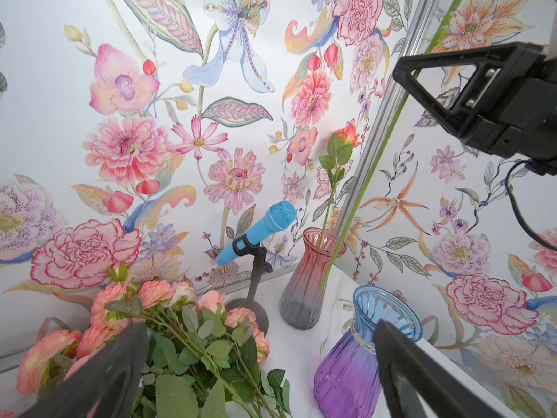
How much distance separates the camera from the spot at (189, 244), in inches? 20.1 inches
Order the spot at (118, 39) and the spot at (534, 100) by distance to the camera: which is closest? The spot at (534, 100)
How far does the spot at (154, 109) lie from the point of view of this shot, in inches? 14.1 inches
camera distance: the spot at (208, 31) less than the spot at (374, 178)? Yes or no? Yes
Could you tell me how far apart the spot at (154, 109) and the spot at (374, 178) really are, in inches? 27.3 inches
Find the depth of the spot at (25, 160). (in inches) 11.3 inches
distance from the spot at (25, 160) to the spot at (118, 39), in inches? 7.7 inches
